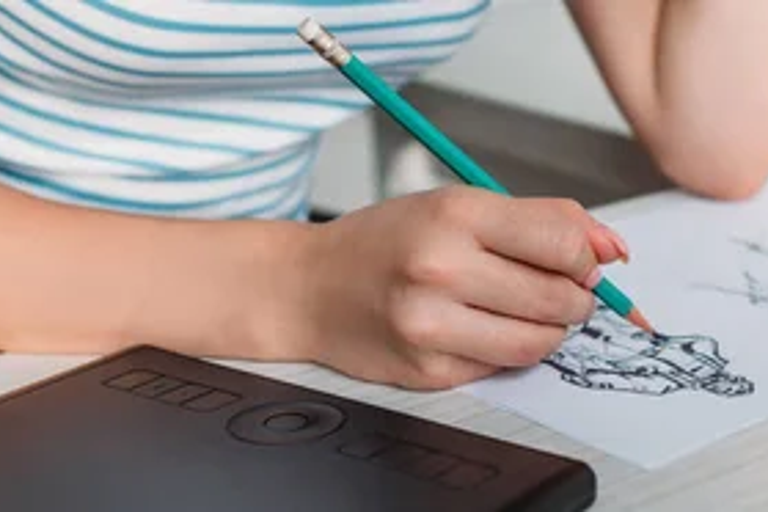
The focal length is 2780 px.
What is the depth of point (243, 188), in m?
1.383
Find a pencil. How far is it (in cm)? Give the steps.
Location: (436, 141)
Endpoints: (301, 23), (651, 331)
Apparent size = sqrt((651 - 301)^2 + (331 - 23)^2) = 466 px
Real size ≈ 17.4 cm
Distance = focal length * real size / apparent size = 2780 * 17.4 / 466 = 103.8 cm
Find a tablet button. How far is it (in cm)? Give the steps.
Location: (287, 422)
Endpoints: (229, 428), (342, 417)
Apparent size = sqrt((342 - 229)^2 + (428 - 417)^2) = 114 px
Real size ≈ 3.9 cm
Distance = focal length * real size / apparent size = 2780 * 3.9 / 114 = 95.1 cm
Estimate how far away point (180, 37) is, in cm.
123.8
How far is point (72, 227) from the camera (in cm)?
108.0
